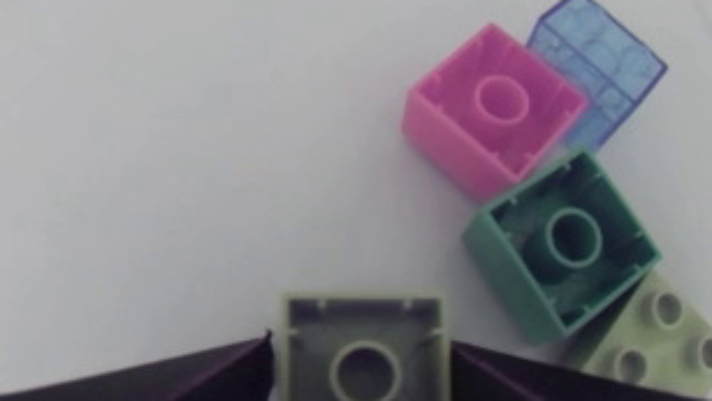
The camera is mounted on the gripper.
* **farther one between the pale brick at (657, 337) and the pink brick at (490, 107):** pink brick
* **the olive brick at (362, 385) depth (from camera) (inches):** 5
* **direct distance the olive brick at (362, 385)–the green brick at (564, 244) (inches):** 2
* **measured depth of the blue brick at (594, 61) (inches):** 4
